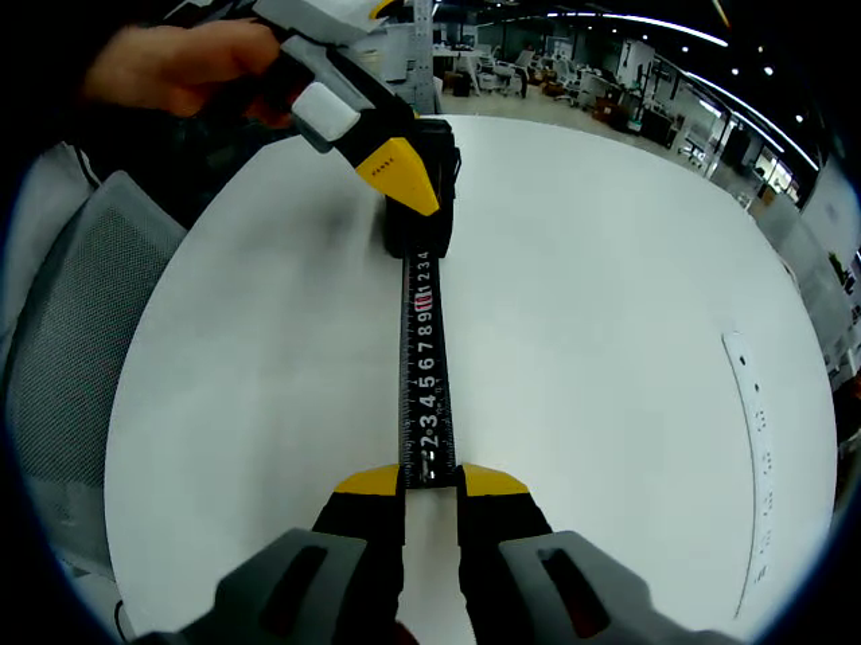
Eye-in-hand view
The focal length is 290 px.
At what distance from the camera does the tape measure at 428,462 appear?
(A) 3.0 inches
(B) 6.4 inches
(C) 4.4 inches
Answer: C
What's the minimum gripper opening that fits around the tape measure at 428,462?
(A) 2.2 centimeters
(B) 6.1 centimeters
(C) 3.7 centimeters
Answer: A
